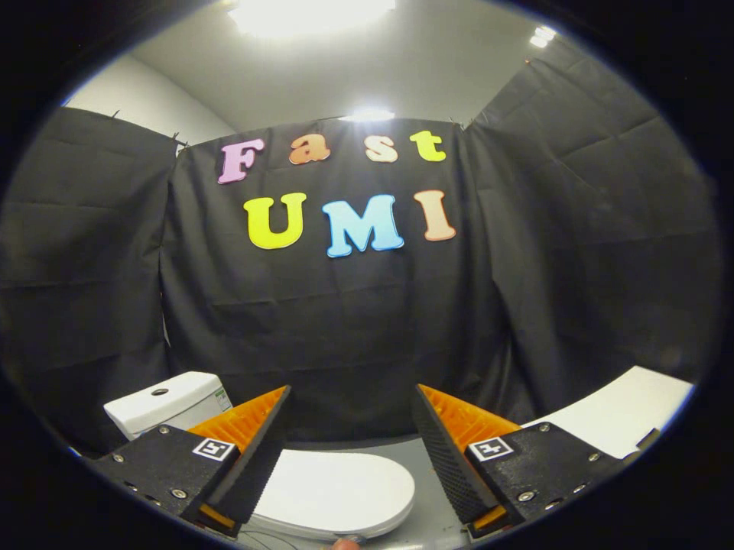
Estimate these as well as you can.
Q1. Is pixel x=515, y=409 at a shallower depth than pixel x=170, y=263?
A1. Yes.

Q2. Where along the depth axis is pixel x=447, y=114, counting from the camera? Roughly is fine. Say it as you would aloud.
A2. Two thousand three hundred ninety millimetres.

Q3. How much is the distance from pixel x=202, y=306 to pixel x=447, y=114? Roughly is fine. Say it as you would aloud.
A3. Three thousand three hundred seventy millimetres.

Q4. Depth order question: does pixel x=460, y=127 come after pixel x=202, y=306 going away from the camera?
A4. Yes.

Q5. I'm checking: pixel x=275, y=150 further than 3000 millimetres from the camera?
A5. No.

Q6. How much distance separates the camera from pixel x=423, y=247? Roughly is fine. Say it as you would aloud.
A6. One thousand ninety-five millimetres.

